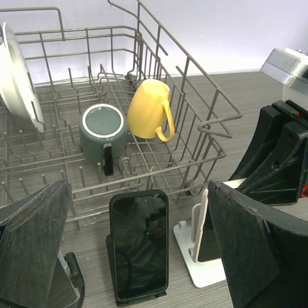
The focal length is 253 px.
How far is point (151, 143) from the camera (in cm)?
58.6
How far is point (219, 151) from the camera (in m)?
0.375
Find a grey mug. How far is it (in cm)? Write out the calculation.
Pixel: (102, 132)
Edge pixels: (80, 140), (125, 140)
Size in the image = 125 − 80 = 45 px
Actual size ≈ 8.0 cm
Depth = focal length × actual size ÷ size in the image = 253 × 8.0 ÷ 45 = 45.0 cm
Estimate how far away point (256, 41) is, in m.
0.800
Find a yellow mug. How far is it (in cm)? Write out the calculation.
Pixel: (150, 109)
Edge pixels: (145, 80), (152, 138)
Size in the image = √((152 − 145)² + (138 − 80)²) = 58 px
Actual size ≈ 11.9 cm
Depth = focal length × actual size ÷ size in the image = 253 × 11.9 ÷ 58 = 51.9 cm
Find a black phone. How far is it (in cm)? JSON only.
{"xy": [138, 243], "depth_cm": 31.8}
